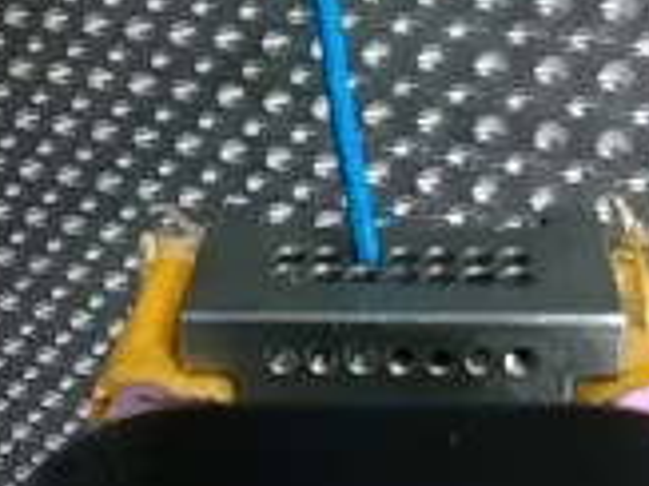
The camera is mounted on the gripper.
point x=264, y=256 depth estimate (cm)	12.7
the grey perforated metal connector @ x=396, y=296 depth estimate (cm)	11.9
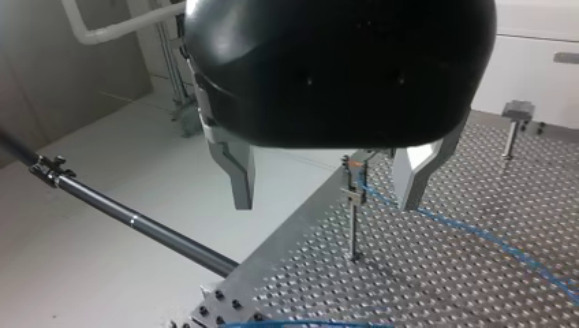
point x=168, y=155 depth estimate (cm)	223.7
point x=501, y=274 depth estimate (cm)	55.3
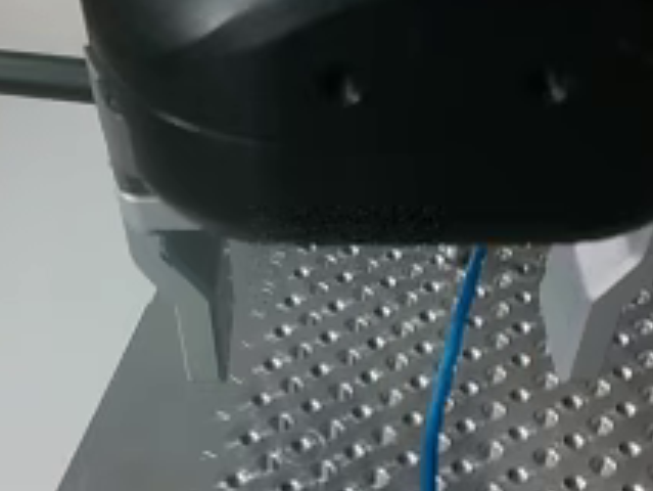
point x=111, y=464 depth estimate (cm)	34.0
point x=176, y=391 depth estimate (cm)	36.9
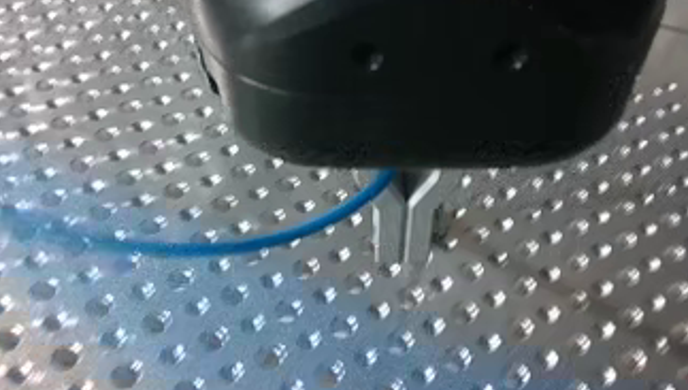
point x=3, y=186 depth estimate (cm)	25.0
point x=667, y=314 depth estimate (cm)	24.2
